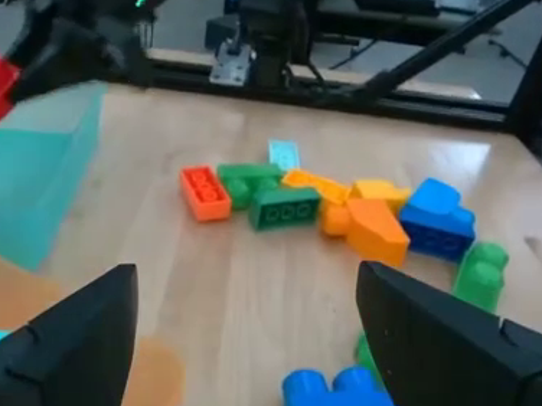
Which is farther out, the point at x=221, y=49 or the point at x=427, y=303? The point at x=221, y=49
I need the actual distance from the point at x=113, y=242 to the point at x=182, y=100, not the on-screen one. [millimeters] 314 millimeters
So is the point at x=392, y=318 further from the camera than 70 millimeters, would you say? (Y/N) Y
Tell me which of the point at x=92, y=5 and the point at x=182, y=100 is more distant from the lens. The point at x=182, y=100
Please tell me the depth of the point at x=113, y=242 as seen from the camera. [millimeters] 393 millimeters
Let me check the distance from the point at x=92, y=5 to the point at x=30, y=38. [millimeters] 66 millimeters
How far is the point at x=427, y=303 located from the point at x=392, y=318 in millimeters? 10 millimeters
